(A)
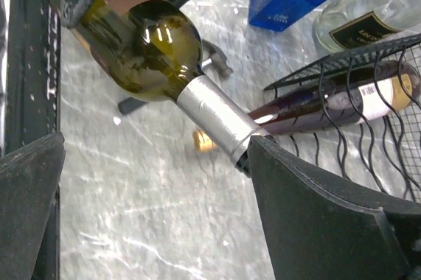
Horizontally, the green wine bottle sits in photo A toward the left.
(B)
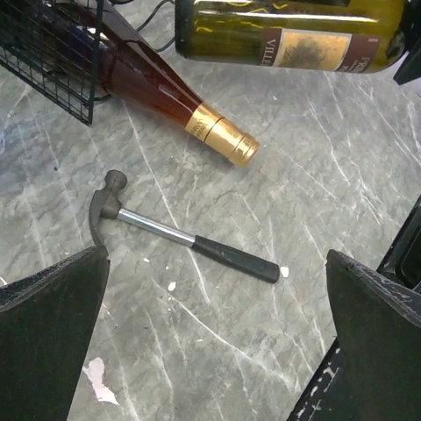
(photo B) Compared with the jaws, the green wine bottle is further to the right in the image.
